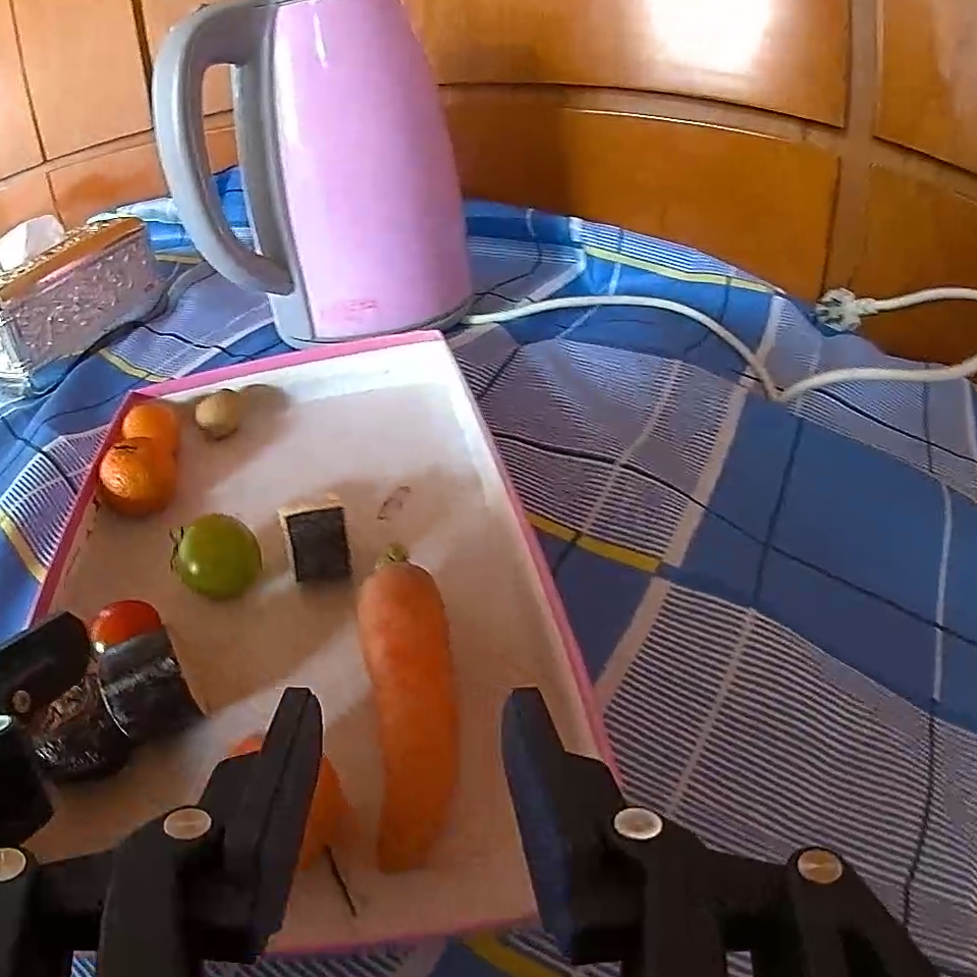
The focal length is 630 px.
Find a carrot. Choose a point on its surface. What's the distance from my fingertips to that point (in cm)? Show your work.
Where the fingertips would meet: pixel (415, 709), depth ~ 12.9 cm
Carrot: pixel (409, 690), depth ~ 18.1 cm
Forward = object depth - fingertip depth = 18.1 - 12.9 = 5.2 cm
Right of the fingertips ~ -0.1 cm
Down from the fingertips ~ 0.9 cm
Straight-line distance = sqrt(forward**2 + right**2 + down**2) = sqrt(5.2**2 + (-0.1)**2 + 0.9**2) = 5.3 cm
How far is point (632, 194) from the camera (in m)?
0.422
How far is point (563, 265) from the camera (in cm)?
46.6
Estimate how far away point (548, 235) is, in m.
0.459
